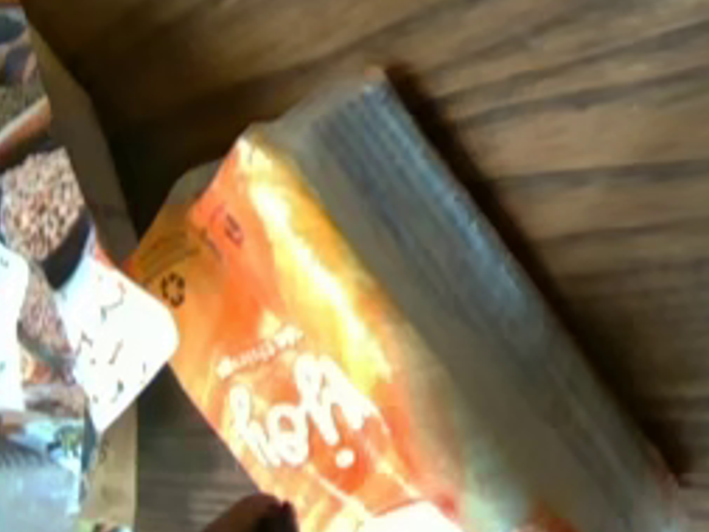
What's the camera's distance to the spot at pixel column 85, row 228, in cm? approx. 11.4 centimetres
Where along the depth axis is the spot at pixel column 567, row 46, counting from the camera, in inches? approx. 4.1 inches
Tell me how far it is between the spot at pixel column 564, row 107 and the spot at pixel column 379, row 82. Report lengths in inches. approx. 1.0 inches
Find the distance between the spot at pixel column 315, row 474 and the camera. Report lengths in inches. approx. 4.8 inches
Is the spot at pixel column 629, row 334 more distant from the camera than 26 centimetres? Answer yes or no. no
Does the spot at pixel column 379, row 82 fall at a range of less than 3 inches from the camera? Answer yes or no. no
